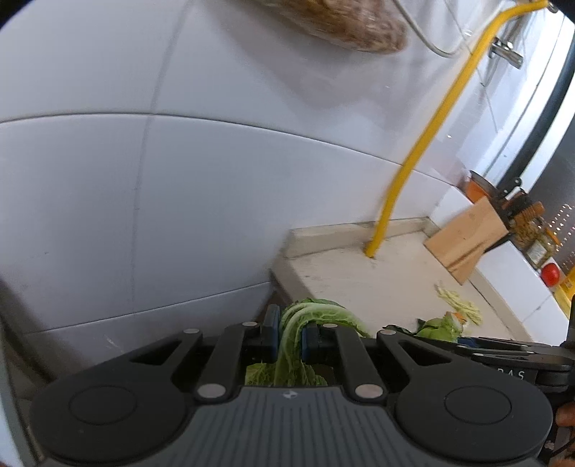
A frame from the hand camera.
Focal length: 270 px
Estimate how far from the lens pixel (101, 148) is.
14.5 cm.
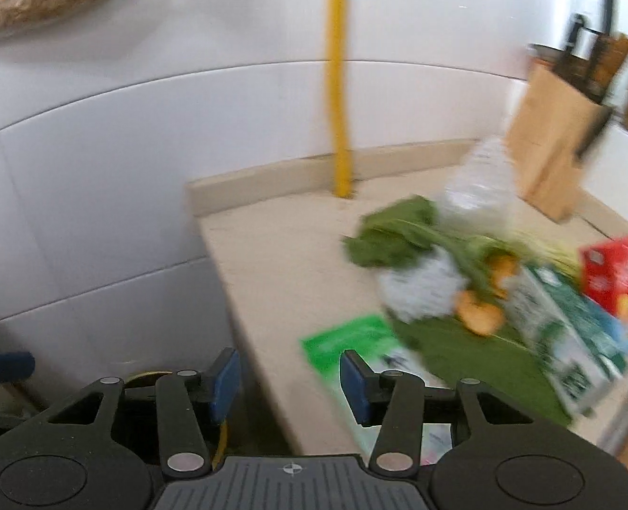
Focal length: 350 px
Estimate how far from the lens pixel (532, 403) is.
22.6 cm.
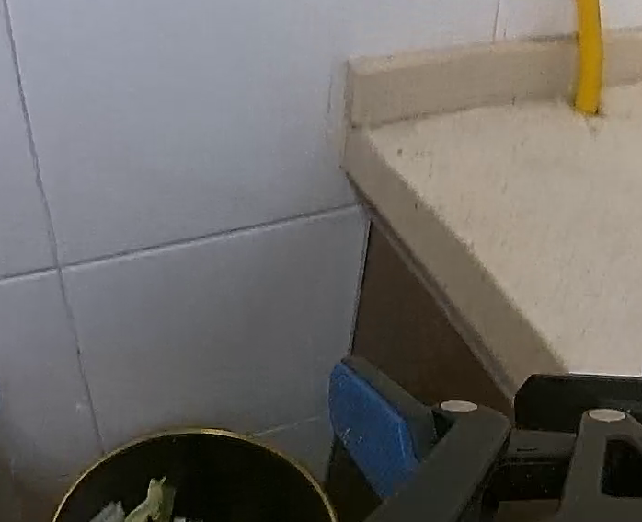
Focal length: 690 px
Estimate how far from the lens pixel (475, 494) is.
8.1 cm.
